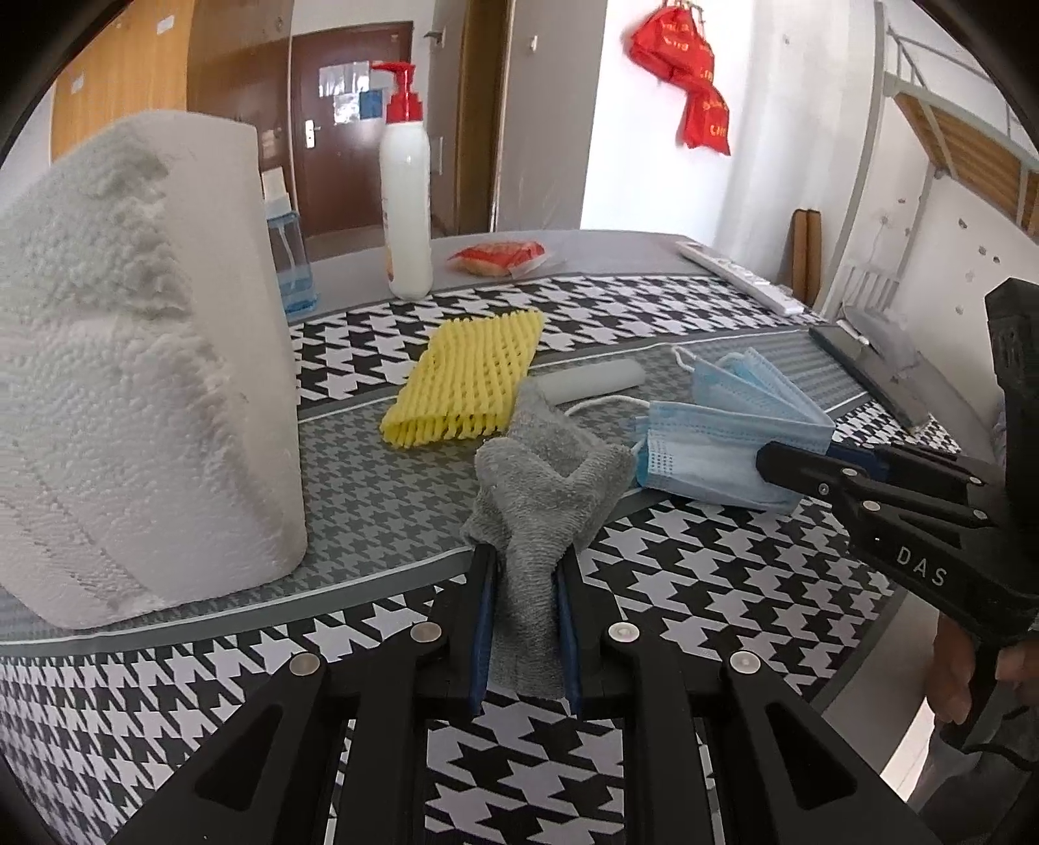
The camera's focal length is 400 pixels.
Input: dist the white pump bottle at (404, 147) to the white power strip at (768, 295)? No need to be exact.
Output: 15 inches
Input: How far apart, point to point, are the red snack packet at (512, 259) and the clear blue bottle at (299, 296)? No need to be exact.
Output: 7 inches
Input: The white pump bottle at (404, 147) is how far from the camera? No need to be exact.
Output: 8 inches
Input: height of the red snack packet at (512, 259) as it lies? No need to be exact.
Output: 1 inch
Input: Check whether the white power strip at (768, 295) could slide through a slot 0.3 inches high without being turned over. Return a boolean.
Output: False
